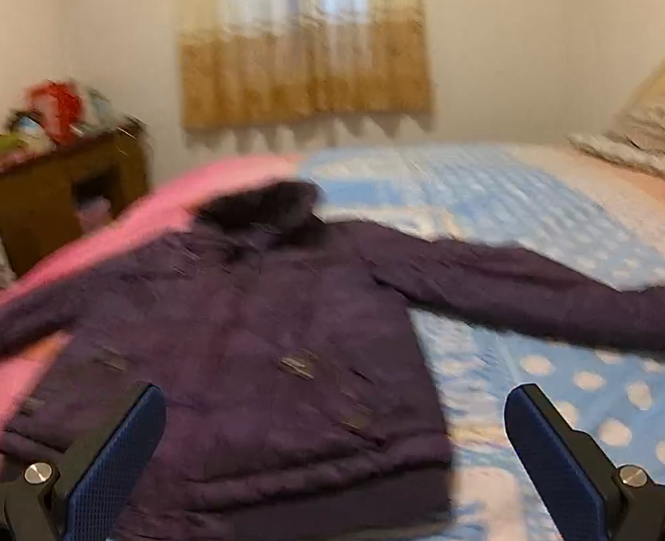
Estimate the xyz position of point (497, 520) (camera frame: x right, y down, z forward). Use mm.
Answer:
(121, 184, 245)

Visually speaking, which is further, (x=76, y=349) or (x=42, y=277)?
(x=42, y=277)

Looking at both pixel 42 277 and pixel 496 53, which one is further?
pixel 496 53

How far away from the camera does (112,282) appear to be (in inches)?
21.37

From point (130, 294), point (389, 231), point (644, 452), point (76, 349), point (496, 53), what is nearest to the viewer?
point (644, 452)

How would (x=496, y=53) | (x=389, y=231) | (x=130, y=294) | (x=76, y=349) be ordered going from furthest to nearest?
(x=496, y=53), (x=389, y=231), (x=130, y=294), (x=76, y=349)

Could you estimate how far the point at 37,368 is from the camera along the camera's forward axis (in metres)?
0.415

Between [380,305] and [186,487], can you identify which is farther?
[380,305]

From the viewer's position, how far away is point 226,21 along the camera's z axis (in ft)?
6.537

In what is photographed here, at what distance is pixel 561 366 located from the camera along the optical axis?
37.8cm

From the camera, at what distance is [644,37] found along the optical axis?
1206mm

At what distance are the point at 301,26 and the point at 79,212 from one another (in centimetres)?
154.8

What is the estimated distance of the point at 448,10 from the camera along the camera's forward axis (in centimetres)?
189.0

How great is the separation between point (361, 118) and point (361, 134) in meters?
0.092

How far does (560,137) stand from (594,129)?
274 millimetres

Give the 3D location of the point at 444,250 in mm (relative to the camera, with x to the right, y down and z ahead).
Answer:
(157, -28, 567)

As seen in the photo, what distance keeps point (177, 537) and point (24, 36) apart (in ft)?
8.946

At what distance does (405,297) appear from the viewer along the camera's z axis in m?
0.500

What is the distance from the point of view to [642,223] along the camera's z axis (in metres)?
0.670

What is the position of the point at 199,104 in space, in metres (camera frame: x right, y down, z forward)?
(-0.782, -0.968, 2.196)

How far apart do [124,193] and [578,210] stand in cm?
223.4

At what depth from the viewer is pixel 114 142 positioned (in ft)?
6.598

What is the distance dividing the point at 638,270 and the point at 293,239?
555mm
